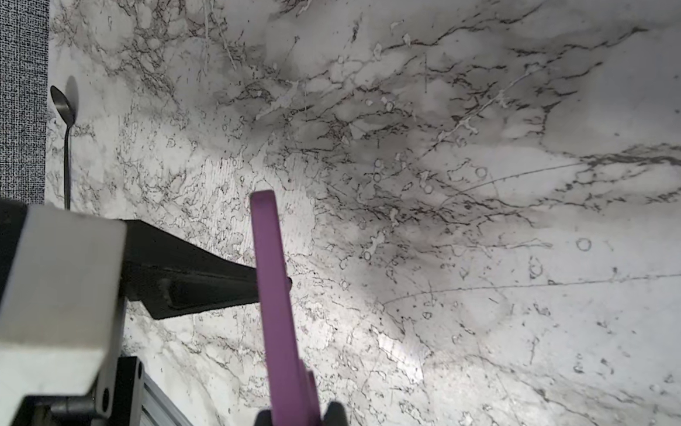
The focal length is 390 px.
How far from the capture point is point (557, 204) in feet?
0.654

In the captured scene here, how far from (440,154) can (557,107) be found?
2.21 inches

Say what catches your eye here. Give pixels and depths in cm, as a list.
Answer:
- purple phone [273,298]: 9.4 cm

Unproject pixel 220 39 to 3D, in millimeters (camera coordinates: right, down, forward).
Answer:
(-104, -138, 321)

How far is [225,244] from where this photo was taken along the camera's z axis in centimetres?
33.3

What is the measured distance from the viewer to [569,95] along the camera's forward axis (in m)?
0.194

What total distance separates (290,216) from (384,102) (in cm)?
10.2

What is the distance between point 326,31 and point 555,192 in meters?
0.164

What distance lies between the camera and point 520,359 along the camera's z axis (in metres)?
0.213

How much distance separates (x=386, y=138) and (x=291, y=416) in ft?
0.610

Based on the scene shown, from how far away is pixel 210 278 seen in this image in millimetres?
162

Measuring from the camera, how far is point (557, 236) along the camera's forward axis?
200 millimetres

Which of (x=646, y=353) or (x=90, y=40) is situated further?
(x=90, y=40)

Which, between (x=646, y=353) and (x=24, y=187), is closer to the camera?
(x=646, y=353)

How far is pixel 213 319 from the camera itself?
0.350 meters

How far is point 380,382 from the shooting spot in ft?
0.845

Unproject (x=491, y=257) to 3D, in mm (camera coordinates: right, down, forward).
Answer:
(75, 21, 217)

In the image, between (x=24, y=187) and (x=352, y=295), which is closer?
(x=352, y=295)
